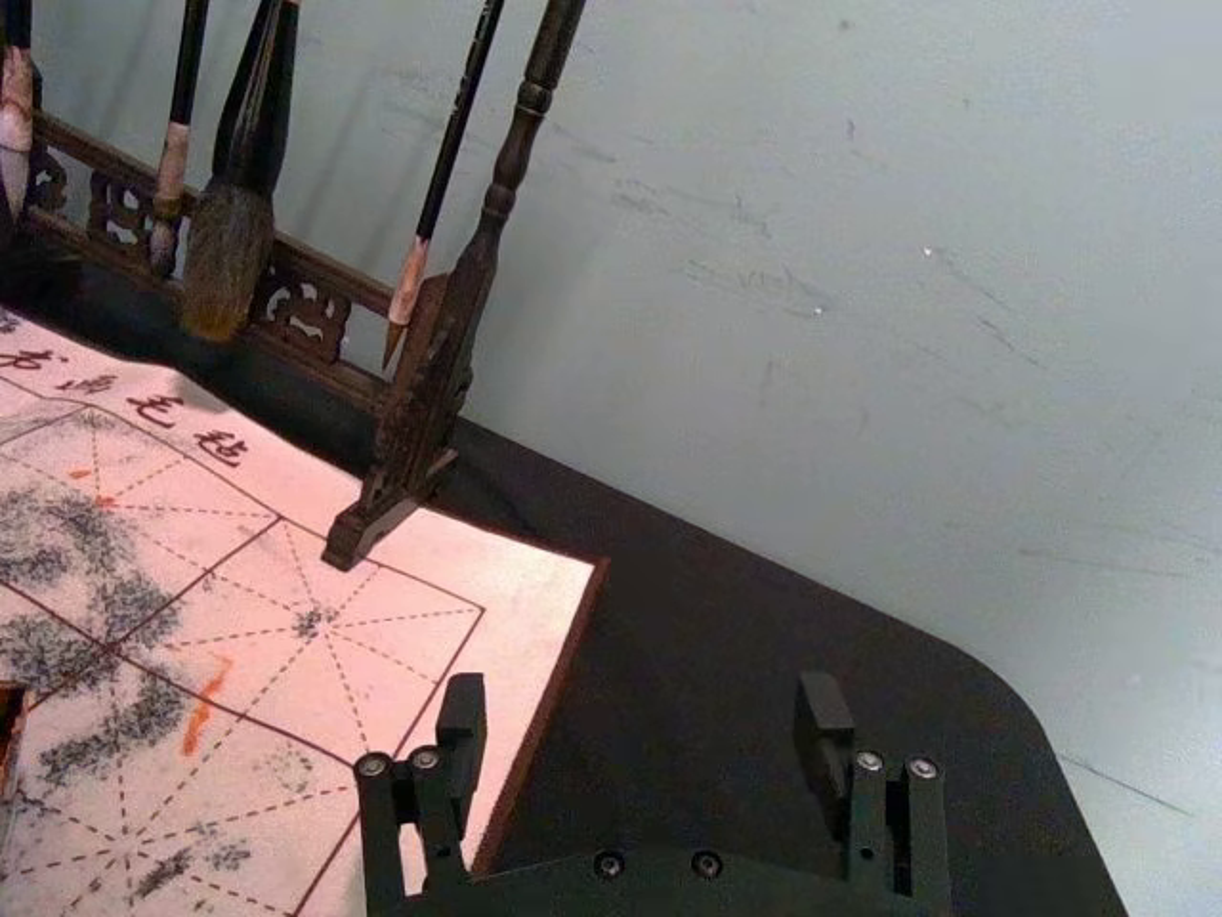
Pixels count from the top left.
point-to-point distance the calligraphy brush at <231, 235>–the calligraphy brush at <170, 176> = 0.047 m
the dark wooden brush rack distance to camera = 0.434 m
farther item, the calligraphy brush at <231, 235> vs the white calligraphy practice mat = the calligraphy brush
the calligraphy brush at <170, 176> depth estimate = 0.321 m
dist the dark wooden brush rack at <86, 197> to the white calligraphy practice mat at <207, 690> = 0.339 m
